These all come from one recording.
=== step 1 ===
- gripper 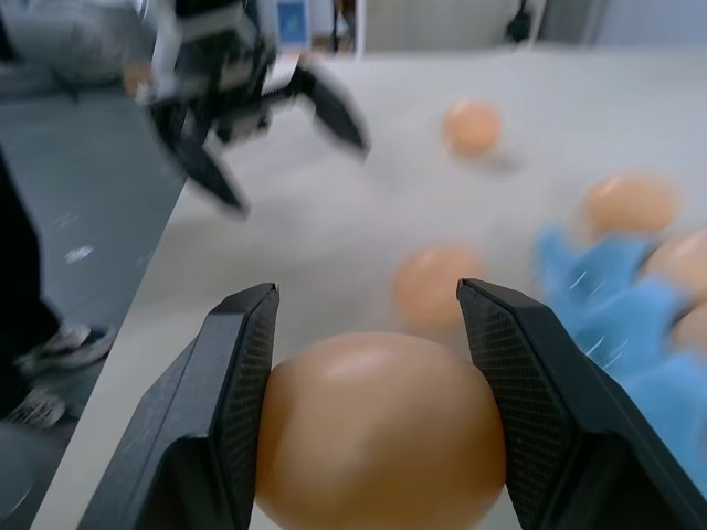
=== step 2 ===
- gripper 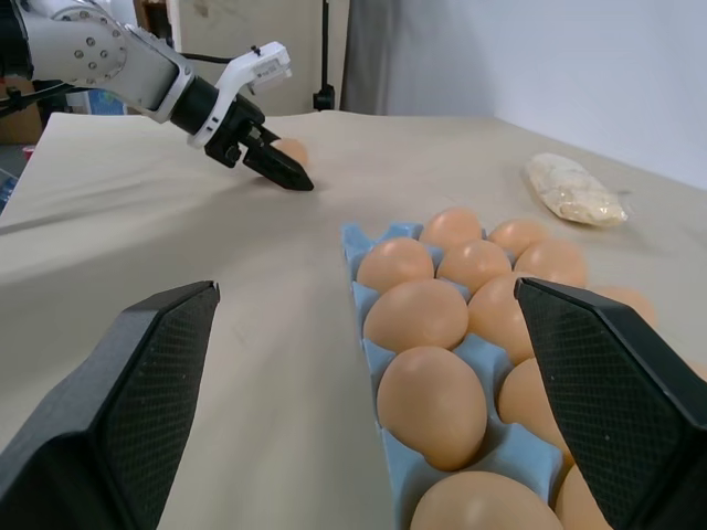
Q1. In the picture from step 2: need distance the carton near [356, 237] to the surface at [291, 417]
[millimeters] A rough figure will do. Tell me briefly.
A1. That's roughly 140 millimetres.

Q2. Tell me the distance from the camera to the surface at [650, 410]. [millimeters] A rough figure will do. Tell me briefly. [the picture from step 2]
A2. 61 millimetres or so.

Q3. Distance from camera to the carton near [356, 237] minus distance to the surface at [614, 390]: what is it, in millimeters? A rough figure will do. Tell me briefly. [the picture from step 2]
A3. The carton near [356, 237] is 231 millimetres farther back.

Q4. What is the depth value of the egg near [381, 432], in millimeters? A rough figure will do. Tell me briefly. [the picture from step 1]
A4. The camera is 68 millimetres from the egg near [381, 432].

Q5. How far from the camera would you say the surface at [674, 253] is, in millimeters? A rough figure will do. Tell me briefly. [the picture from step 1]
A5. Maybe 209 millimetres.

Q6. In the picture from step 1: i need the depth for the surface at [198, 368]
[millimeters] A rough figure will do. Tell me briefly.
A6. Somewhere near 66 millimetres.

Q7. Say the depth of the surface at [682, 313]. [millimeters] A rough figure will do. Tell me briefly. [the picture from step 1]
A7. Close to 186 millimetres.

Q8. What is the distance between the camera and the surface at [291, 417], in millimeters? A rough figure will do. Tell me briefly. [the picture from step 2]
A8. 193 millimetres from the camera.

